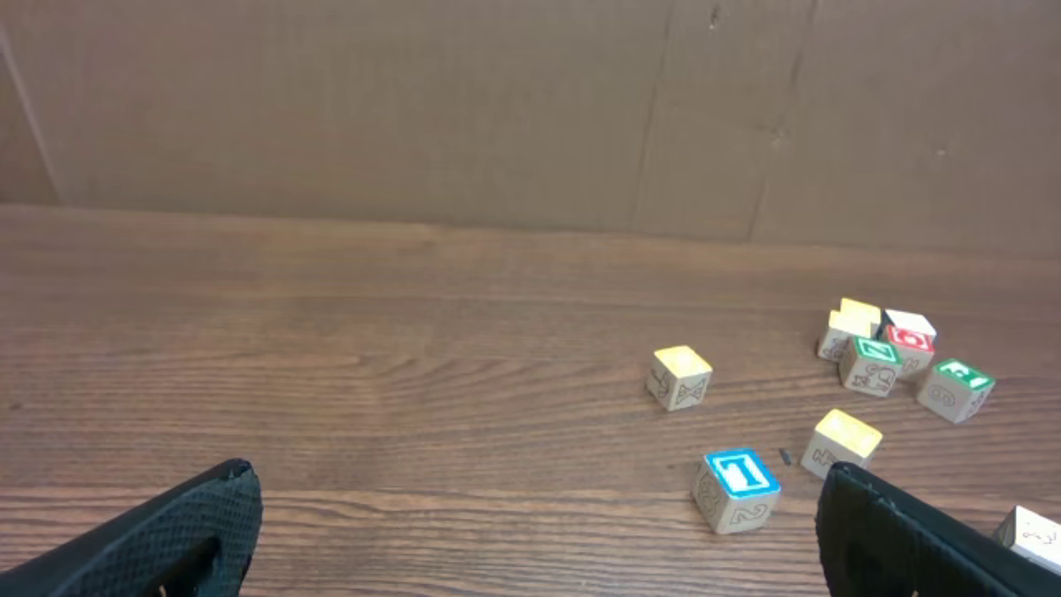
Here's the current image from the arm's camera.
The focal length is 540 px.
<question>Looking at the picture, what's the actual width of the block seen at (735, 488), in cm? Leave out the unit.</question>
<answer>4.5</answer>
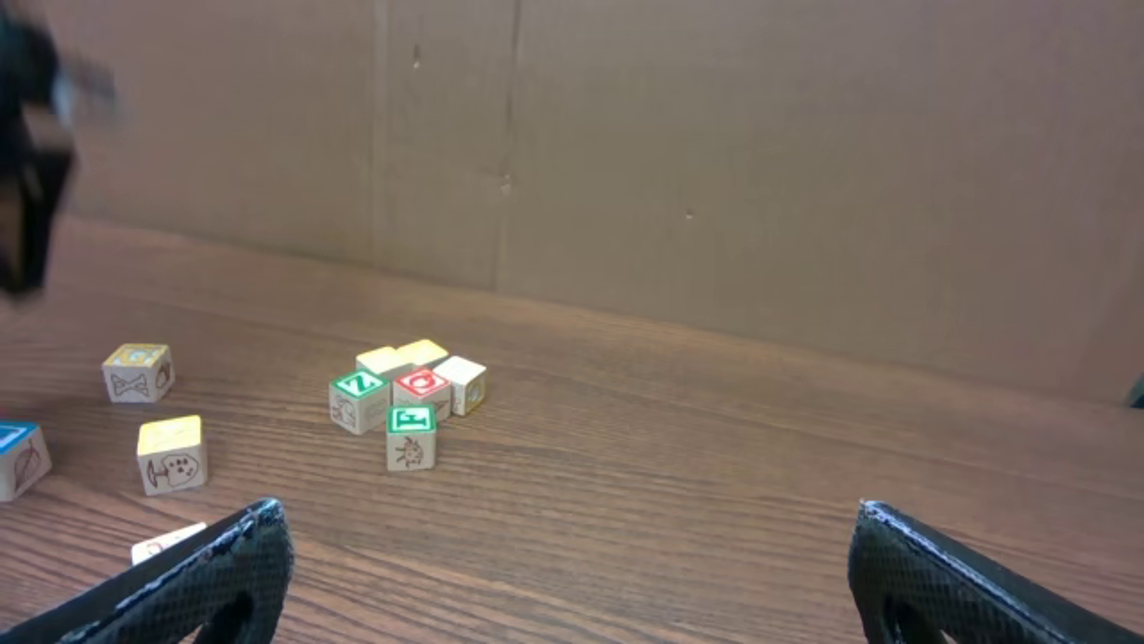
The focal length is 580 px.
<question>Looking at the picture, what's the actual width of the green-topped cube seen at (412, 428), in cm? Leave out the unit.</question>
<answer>3.0</answer>
